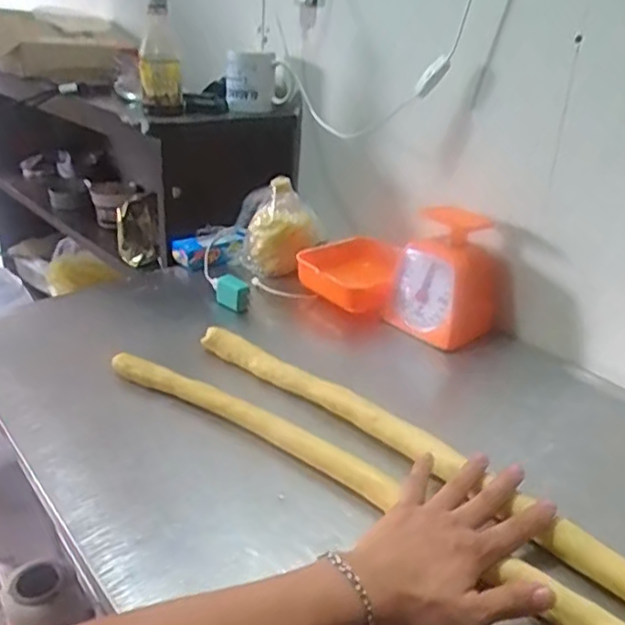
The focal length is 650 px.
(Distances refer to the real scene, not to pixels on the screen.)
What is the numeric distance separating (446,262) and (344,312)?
16.4 cm

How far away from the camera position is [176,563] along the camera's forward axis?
528 mm

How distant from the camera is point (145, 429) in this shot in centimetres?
66.9

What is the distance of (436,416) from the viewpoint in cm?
74.9

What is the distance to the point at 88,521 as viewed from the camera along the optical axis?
0.555 m

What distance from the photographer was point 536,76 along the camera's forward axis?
79.0 centimetres

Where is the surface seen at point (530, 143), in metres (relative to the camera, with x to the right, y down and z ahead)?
(0.284, -0.220, 0.843)

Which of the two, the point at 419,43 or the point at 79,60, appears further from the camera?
the point at 79,60

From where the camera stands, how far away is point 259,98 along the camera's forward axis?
42.78 inches

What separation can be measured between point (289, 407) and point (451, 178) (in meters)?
0.420

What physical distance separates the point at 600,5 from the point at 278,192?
0.484 m

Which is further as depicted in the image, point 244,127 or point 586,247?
point 244,127

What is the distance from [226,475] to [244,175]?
2.211ft

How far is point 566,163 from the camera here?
75.0 cm

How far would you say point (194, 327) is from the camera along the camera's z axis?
0.963m

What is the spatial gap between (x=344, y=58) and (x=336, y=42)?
26 millimetres

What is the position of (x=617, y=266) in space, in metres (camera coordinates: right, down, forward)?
(0.356, -0.054, 0.755)

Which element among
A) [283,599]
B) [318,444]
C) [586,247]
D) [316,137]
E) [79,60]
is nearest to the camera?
[283,599]

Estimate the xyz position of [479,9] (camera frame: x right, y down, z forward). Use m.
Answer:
(0.195, -0.355, 0.758)

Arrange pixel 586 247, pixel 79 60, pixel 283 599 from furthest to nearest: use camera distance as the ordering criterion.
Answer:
pixel 79 60 → pixel 586 247 → pixel 283 599

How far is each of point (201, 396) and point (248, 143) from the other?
0.554m

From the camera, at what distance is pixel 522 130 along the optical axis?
0.835 m

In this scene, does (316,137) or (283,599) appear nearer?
(283,599)
